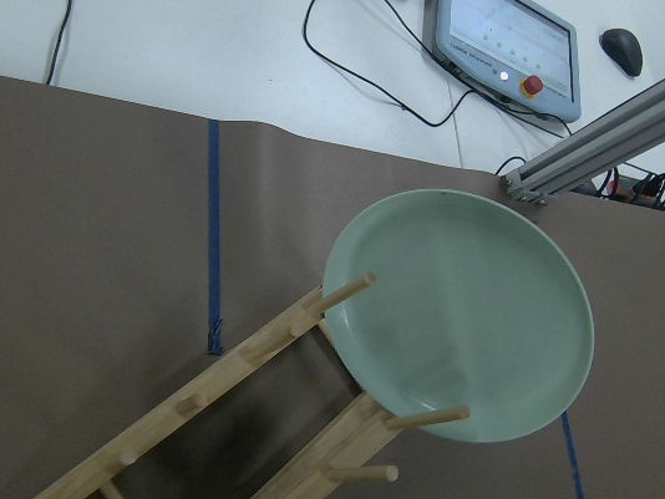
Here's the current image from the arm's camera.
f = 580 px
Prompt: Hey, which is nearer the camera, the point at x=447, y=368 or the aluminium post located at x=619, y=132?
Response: point at x=447, y=368

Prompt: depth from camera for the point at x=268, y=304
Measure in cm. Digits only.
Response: 51.0

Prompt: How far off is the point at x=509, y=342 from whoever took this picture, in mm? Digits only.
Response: 454

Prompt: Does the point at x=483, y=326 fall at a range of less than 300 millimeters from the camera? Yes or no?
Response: no

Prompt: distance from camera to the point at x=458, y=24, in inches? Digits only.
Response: 35.8

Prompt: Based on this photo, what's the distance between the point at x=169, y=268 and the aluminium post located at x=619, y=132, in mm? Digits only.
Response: 454

